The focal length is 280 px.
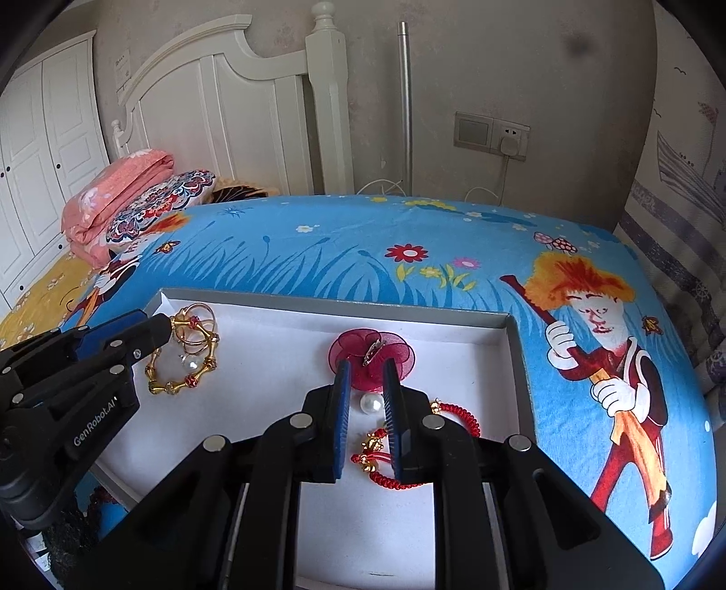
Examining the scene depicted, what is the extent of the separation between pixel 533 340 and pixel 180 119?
1.208 m

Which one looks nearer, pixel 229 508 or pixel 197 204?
pixel 229 508

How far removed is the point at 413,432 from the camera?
70 millimetres

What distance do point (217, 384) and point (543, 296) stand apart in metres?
0.277

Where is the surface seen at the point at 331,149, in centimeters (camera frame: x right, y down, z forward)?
(-8.3, -37.1, 61.6)

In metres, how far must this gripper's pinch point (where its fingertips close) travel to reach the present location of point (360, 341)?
0.039

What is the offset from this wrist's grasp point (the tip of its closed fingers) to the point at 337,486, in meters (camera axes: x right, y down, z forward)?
(-0.016, 0.061, -0.006)

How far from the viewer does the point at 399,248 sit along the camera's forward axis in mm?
276

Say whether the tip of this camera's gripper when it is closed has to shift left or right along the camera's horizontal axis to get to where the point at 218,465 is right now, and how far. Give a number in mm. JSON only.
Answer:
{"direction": "left", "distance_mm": 37}

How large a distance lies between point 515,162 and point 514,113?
120 millimetres

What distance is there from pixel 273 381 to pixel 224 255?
0.192 m

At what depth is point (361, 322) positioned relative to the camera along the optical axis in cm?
18.5

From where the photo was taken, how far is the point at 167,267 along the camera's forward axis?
0.937 feet

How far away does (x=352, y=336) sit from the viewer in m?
0.169

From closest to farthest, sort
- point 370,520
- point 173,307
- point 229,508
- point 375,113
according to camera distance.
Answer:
point 229,508
point 370,520
point 173,307
point 375,113

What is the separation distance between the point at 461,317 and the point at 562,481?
0.433 ft

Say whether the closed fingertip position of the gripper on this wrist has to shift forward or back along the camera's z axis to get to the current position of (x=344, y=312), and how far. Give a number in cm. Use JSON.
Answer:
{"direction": "forward", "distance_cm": 5.5}

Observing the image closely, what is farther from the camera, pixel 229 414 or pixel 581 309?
pixel 581 309

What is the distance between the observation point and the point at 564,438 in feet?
0.416

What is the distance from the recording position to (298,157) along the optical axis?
0.687 metres

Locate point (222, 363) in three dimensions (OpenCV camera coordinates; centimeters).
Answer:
(-10.3, 4.6, 18.1)

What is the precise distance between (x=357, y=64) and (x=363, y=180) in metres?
0.324

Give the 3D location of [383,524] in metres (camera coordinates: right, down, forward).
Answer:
(0.009, 0.112, 0.106)

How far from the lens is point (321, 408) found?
8.2 cm

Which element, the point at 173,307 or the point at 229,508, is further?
the point at 173,307

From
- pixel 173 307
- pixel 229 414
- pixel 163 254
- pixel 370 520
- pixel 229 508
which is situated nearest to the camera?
pixel 229 508

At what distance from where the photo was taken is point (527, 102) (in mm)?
411
